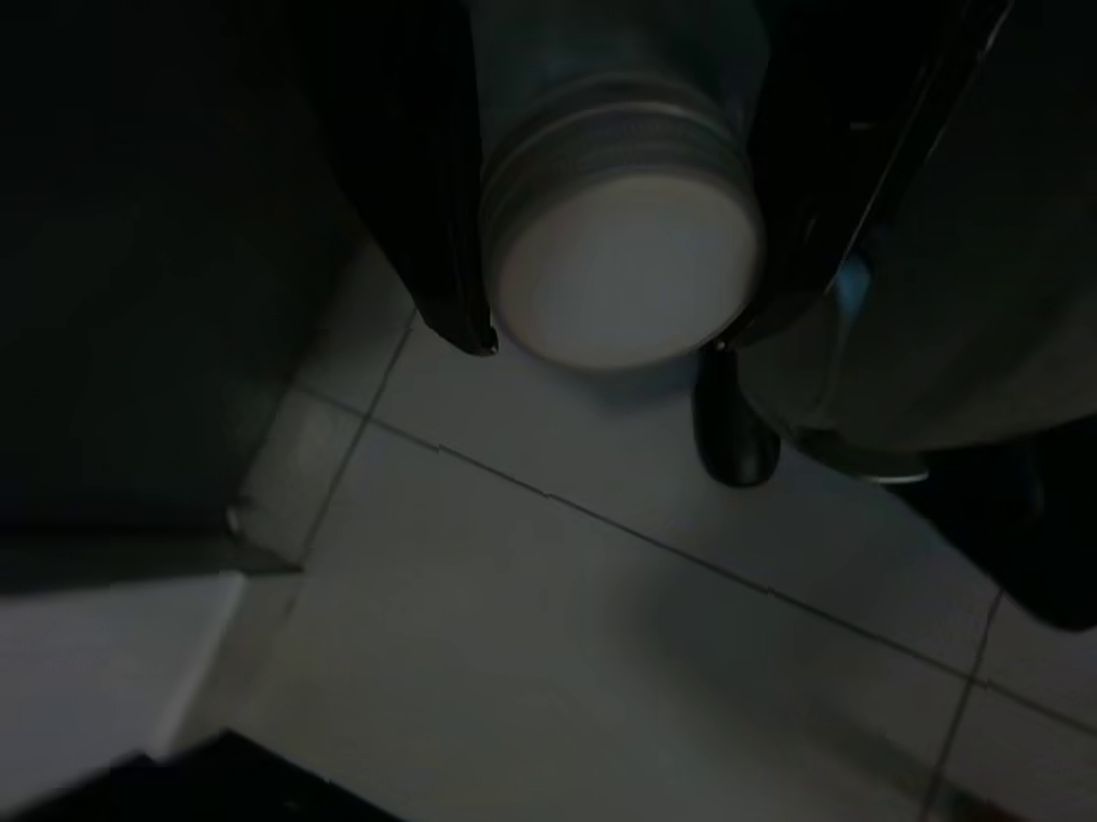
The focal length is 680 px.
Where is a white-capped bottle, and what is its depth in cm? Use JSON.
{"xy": [621, 259], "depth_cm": 7.7}
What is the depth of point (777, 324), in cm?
9.1
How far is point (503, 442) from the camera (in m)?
0.612
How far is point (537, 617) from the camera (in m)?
0.586
